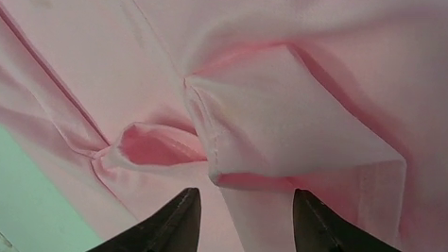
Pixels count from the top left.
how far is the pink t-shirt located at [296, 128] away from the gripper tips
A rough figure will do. 3 cm
